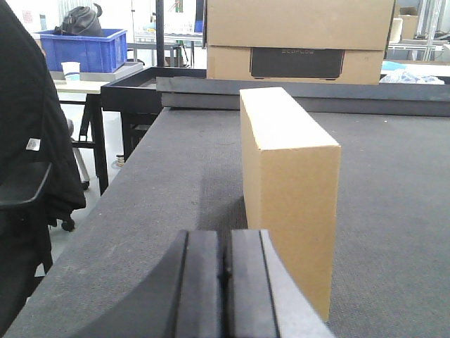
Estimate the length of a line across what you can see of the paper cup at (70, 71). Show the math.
True size ≈ 7.4 cm
Opposite edges: (70, 62), (70, 80)
Apparent size = 80 - 62 = 18 px
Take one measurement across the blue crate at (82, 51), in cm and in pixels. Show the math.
True size ≈ 15.0 cm
Opposite edges: (82, 36), (82, 71)
Apparent size = 71 - 36 = 35 px
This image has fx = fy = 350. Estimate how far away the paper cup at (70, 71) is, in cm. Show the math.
Depth = focal length × true size / apparent size = 350 × 7.4 / 18 = 143.9 cm
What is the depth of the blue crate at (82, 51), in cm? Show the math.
Depth = focal length × true size / apparent size = 350 × 15.0 / 35 = 150.0 cm
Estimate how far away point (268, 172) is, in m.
0.231
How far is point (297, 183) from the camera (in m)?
0.234
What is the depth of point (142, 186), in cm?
51.1
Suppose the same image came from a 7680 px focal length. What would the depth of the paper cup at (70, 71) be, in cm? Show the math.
Depth = focal length × true size / apparent size = 7680 × 7.4 / 18 = 3157.3 cm
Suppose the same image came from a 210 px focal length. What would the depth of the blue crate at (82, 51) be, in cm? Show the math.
Depth = focal length × true size / apparent size = 210 × 15.0 / 35 = 90.0 cm
